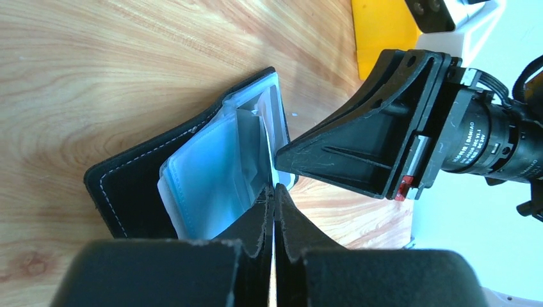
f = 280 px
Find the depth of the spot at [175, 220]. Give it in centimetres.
Its depth is about 13.9 cm.
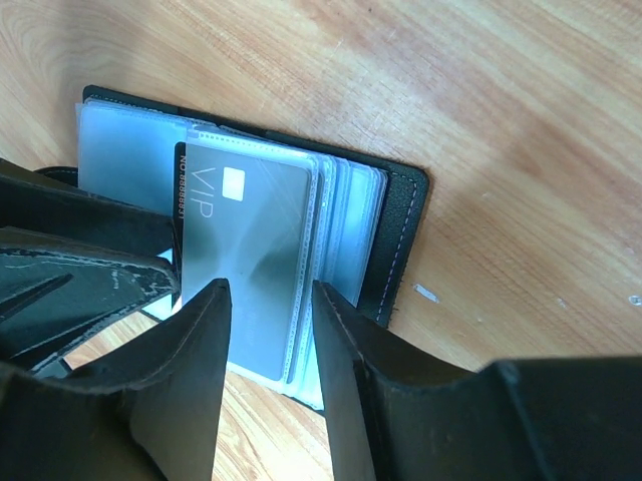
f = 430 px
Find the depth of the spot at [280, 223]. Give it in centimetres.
Its depth is about 14.6 cm.
